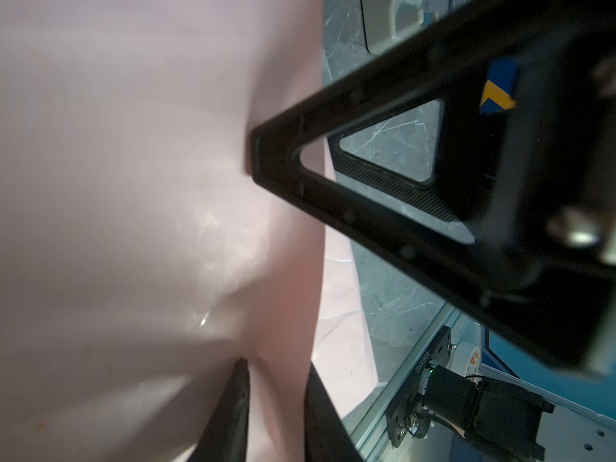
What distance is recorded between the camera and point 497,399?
363 mm

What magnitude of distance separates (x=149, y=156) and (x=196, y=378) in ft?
0.212

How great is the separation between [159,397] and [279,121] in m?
0.082

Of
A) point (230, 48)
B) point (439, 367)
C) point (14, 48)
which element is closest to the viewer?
point (14, 48)

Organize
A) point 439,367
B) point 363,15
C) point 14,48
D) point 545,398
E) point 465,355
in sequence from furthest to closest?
point 465,355 > point 439,367 > point 545,398 > point 363,15 > point 14,48

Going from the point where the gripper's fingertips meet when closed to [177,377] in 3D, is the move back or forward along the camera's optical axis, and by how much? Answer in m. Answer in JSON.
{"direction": "back", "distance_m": 0.018}

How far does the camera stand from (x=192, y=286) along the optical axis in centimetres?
7.6

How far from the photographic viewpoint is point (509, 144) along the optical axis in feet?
0.188

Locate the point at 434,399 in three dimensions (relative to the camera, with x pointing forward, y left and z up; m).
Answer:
(0.411, -0.181, -0.230)

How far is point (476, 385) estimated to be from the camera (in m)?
0.401

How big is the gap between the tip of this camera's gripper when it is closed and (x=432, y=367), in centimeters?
42.3

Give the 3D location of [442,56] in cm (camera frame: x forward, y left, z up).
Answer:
(5.0, -2.4, 3.0)

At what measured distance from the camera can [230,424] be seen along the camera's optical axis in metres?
0.064

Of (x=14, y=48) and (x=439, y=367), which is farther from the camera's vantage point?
(x=439, y=367)

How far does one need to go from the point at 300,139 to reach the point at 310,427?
0.070m

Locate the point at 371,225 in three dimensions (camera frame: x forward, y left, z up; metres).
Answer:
(0.069, -0.016, 0.001)

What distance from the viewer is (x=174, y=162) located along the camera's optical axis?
0.202ft

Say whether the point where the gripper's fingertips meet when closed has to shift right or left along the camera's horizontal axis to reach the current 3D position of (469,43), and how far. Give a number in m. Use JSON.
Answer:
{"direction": "right", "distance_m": 0.041}

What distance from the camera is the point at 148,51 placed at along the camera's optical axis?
0.053m

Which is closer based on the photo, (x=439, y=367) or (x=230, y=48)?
(x=230, y=48)

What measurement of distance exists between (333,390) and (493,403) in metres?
0.329

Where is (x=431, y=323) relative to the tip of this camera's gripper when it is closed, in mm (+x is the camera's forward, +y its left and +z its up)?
(360, -210, -92)

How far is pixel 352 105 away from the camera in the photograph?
6.2 centimetres

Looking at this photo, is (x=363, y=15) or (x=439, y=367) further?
(x=439, y=367)

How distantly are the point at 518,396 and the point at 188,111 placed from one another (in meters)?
0.458

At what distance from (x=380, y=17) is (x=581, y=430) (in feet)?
1.404

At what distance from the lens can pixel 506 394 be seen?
361 millimetres
